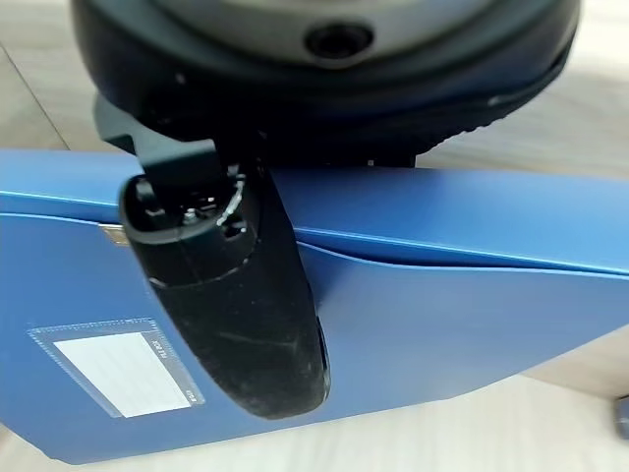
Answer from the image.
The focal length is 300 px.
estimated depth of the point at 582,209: 7.8 cm
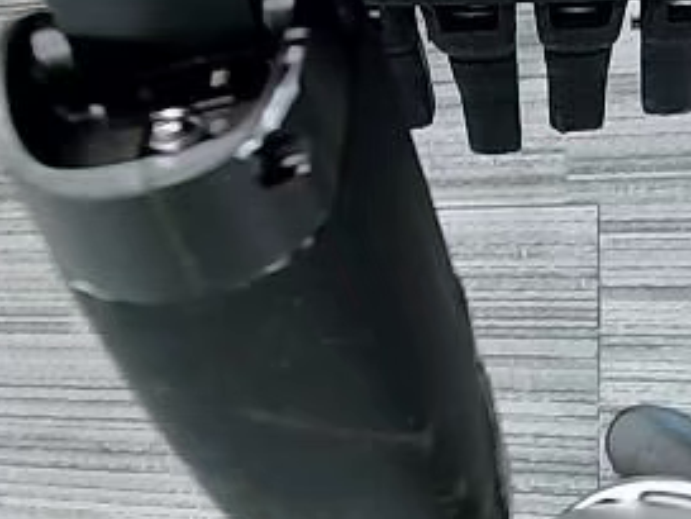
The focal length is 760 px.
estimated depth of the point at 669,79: 13.0 cm
